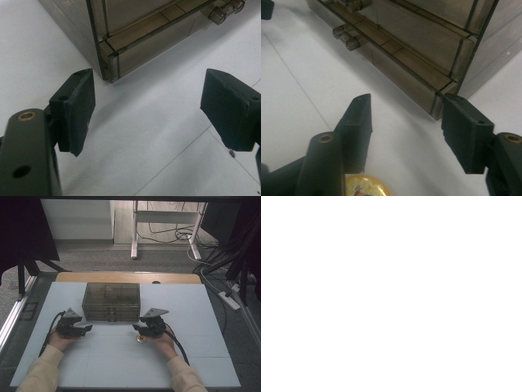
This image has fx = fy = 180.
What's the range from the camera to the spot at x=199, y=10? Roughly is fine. 128 mm.
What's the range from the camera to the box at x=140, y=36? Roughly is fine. 112 mm.
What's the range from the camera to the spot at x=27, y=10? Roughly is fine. 158 mm.
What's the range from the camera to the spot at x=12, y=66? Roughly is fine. 132 mm.
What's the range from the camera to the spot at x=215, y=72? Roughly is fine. 88 mm.
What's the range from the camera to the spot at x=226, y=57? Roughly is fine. 145 mm.
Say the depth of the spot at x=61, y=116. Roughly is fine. 72 mm.
